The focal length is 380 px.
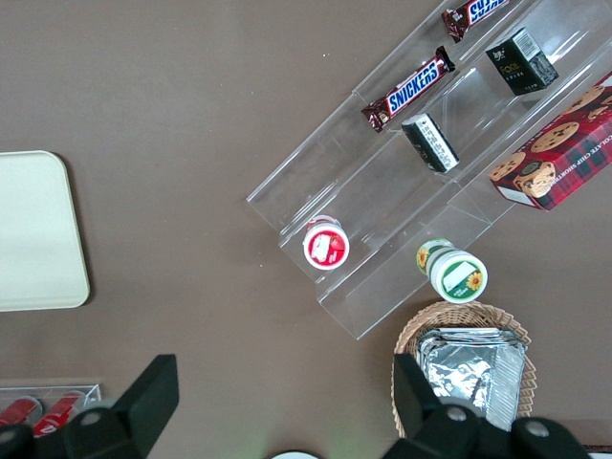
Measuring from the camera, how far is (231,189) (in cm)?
59.7

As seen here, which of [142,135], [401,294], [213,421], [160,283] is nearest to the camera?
[401,294]

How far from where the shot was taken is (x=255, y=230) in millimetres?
613

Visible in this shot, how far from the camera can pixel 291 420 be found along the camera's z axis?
69.1 centimetres

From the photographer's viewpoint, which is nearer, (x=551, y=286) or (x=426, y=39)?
(x=426, y=39)

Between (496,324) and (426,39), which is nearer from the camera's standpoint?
(426,39)

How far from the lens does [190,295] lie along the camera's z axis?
2.089 ft

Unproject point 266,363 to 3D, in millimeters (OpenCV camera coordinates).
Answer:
(-80, 241, 666)

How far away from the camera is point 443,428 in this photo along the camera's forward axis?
9.5 cm

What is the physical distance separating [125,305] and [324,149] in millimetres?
421

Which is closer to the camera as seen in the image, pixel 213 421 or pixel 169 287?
pixel 169 287

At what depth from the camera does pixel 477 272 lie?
374 mm

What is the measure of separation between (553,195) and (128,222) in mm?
576

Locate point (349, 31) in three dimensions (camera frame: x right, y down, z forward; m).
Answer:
(0.054, -0.281, 0.547)

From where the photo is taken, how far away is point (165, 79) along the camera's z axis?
55.8 centimetres

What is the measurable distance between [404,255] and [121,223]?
441 millimetres

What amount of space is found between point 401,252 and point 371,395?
30.5cm

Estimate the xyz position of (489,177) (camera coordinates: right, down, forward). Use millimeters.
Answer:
(214, -60, 461)

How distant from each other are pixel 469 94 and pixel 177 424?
74.0 cm

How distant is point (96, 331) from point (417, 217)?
1.856 feet

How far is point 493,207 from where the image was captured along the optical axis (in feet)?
1.609

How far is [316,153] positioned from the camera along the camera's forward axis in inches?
22.95

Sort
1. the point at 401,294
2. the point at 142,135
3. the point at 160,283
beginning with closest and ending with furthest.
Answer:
the point at 401,294 → the point at 142,135 → the point at 160,283
